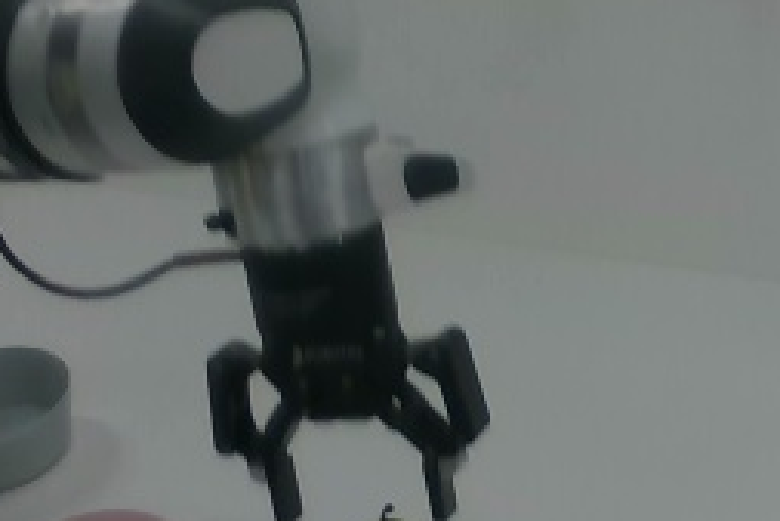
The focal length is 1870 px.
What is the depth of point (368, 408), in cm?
96.8
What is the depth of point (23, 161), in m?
0.891
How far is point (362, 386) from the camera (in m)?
0.963
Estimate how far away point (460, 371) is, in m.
0.967
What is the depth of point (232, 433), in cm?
100.6
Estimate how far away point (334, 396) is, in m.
0.979
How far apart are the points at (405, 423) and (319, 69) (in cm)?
18.8
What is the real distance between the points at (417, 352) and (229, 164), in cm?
13.7
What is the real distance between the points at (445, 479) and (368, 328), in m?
0.090
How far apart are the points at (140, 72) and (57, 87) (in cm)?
4.6
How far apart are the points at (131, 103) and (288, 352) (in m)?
0.202
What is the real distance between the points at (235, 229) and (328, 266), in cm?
5.0
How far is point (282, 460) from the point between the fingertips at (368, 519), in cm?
5.7
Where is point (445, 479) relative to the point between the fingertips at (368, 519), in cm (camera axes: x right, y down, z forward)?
4.2, -2.4, -3.2
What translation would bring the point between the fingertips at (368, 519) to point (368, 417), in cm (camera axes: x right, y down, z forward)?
0.2, -5.6, -3.3
